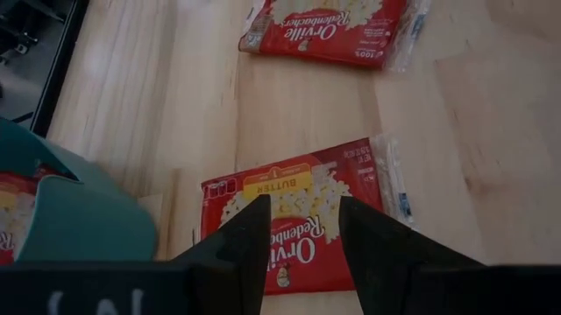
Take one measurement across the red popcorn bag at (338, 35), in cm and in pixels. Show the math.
Physical size ≈ 17.2 cm
Endpoints: (243, 35), (417, 35)
Apparent size = 417 − 243 = 174 px
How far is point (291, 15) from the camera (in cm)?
28.4
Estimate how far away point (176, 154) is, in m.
0.306
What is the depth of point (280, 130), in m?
0.259
